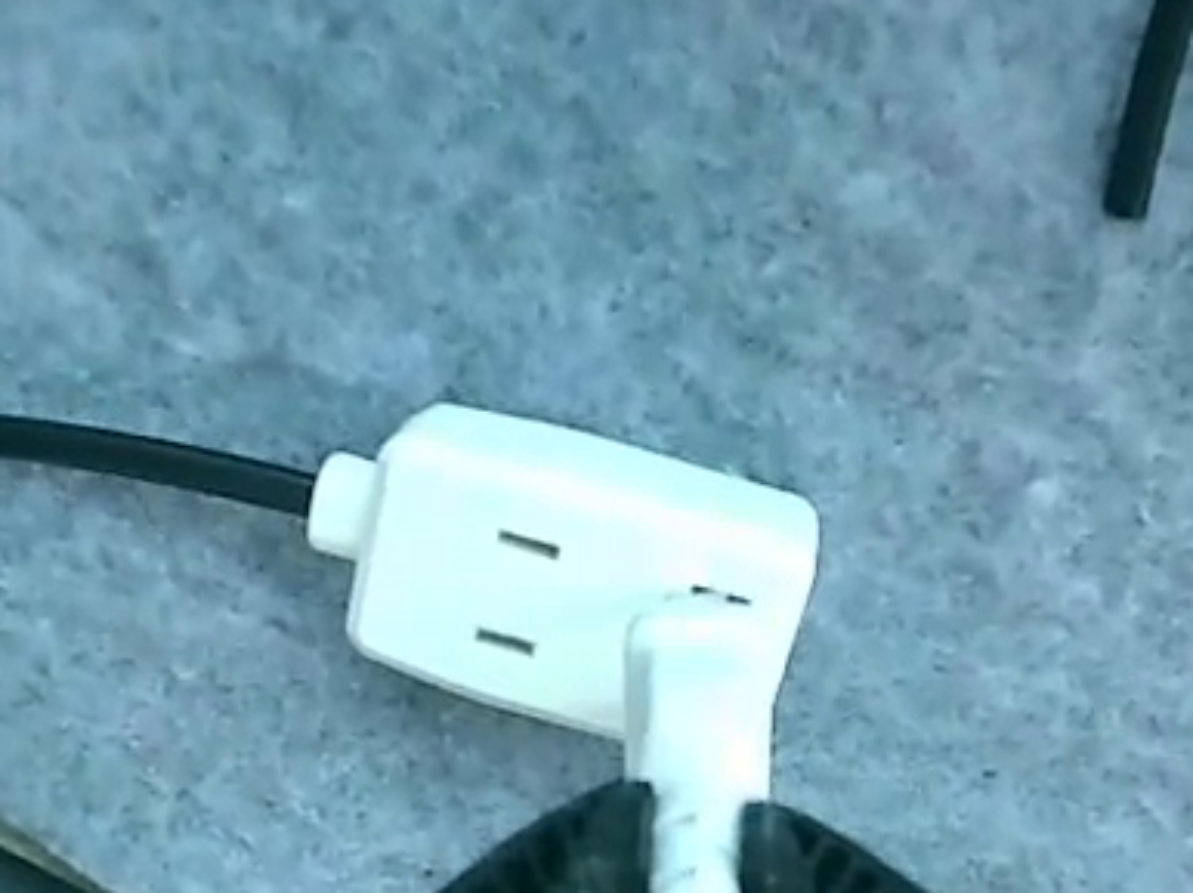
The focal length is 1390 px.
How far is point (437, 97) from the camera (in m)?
0.154
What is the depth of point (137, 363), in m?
0.165
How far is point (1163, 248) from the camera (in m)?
0.156
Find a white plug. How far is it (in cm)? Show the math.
Location: (508, 545)
Opposite edges: (313, 504), (791, 641)
Size in the image = sqrt((791 - 313)^2 + (641 - 504)^2) = 497 px
Real size ≈ 5.6 cm
Distance = focal length * real size / size in the image = 1390 * 5.6 / 497 = 15.7 cm
